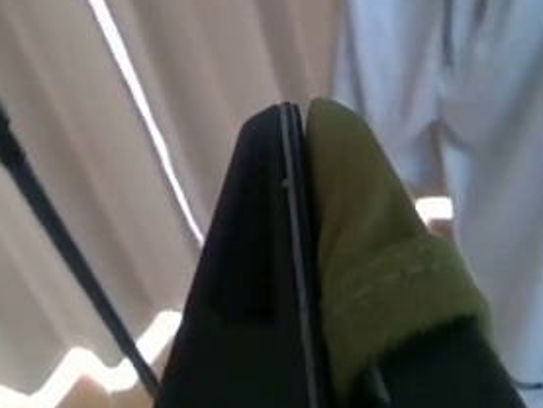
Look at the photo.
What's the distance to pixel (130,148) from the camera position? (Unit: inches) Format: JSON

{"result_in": 42.4}

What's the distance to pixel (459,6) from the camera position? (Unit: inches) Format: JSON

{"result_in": 26.5}

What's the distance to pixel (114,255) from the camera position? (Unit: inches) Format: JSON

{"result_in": 47.4}

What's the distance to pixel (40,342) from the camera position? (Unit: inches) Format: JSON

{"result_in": 50.7}

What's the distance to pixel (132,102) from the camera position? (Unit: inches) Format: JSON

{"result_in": 40.4}

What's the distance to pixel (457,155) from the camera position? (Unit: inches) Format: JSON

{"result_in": 34.3}

